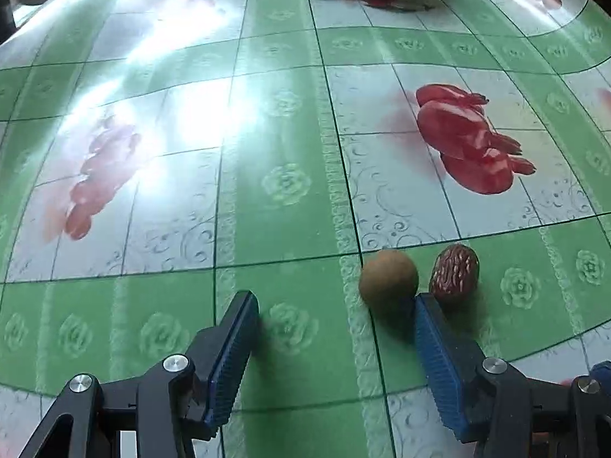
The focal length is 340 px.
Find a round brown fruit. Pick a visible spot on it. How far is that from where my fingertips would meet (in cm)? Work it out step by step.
Where the fingertips would meet: at (332, 308), depth ≈ 13.1 cm
Round brown fruit: at (387, 281), depth ≈ 11.7 cm
Forward = object depth - fingertip depth = 11.7 - 13.1 = -1.4 cm
Right of the fingertips ≈ 1.9 cm
Down from the fingertips ≈ -1.3 cm
Straight-line distance = sqrt(forward^2 + right^2 + down^2) = sqrt((-1.4)^2 + 1.9^2 + (-1.3)^2) = 2.7 cm
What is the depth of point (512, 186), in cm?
16.5
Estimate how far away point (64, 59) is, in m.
0.205
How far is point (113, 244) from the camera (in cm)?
14.1
